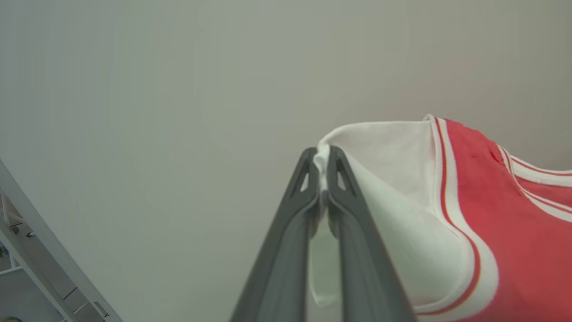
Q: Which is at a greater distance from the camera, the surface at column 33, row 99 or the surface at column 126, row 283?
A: The surface at column 126, row 283.
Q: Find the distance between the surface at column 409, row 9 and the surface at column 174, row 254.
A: About 41 cm.
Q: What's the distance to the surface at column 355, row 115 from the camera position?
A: About 29 cm.
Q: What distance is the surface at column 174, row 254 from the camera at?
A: About 39 cm.
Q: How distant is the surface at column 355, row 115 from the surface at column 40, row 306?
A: About 159 cm.
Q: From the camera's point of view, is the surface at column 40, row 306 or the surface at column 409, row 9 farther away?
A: The surface at column 40, row 306.
